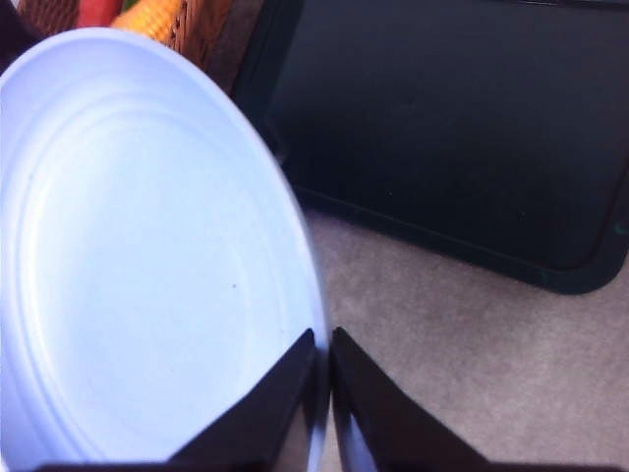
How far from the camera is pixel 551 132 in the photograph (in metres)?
0.238

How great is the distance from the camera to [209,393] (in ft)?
0.547

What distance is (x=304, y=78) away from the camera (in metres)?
0.310

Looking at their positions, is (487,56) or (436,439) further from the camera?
(487,56)

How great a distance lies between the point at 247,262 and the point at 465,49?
19.6cm

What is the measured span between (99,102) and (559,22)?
0.782ft

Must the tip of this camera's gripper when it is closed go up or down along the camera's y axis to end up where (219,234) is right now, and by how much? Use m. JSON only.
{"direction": "up", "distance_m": 0.030}

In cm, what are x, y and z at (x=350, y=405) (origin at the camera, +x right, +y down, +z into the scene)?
(0.5, 3.3, 8.5)

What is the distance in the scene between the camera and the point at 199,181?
16.0 cm

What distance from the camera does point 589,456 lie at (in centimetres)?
20.9

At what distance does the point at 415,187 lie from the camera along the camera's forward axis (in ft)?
0.866

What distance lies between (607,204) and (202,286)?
19.9 cm

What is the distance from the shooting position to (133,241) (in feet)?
0.590

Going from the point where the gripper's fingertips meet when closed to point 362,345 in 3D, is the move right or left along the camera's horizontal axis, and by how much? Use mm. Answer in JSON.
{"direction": "right", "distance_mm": 23}

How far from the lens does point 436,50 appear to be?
0.272m

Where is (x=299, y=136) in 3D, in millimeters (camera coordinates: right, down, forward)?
(-16, -68, 304)

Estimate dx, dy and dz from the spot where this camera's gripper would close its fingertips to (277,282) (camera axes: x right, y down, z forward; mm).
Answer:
(-16, -13, 26)

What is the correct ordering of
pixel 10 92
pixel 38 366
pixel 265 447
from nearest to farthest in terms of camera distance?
pixel 265 447 < pixel 10 92 < pixel 38 366

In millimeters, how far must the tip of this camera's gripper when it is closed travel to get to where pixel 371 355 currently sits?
145

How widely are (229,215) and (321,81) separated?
180mm

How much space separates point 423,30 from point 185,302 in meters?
0.220

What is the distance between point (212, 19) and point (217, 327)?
0.808 feet

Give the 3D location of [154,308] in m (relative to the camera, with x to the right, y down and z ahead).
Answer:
(-0.067, 0.029, 0.177)

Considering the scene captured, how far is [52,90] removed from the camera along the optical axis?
6.80 inches

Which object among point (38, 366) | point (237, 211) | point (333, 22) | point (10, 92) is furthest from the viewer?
point (333, 22)

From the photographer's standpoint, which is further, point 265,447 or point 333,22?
point 333,22

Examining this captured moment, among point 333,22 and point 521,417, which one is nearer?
point 521,417
